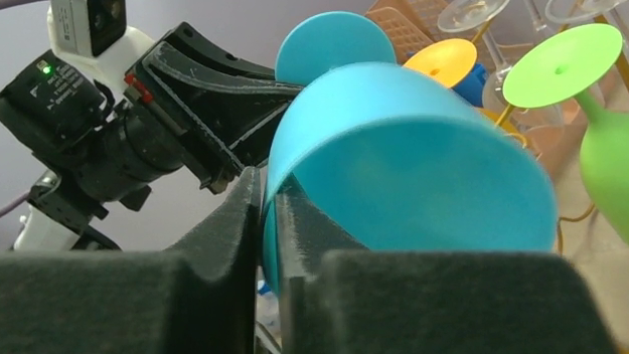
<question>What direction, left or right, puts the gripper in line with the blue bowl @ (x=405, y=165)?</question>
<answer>right</answer>
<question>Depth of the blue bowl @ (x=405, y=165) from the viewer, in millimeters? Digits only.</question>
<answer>163</answer>
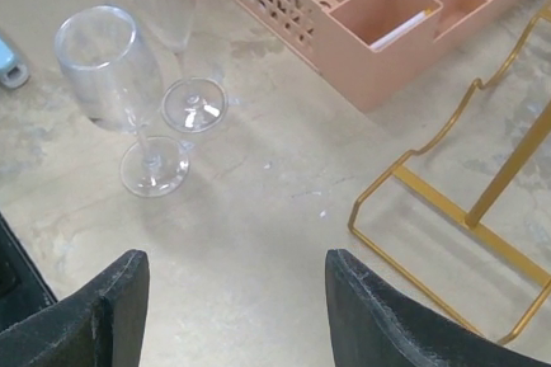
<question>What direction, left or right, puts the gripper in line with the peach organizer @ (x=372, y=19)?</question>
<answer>right</answer>
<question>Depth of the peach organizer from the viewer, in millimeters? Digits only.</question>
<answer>532</answer>
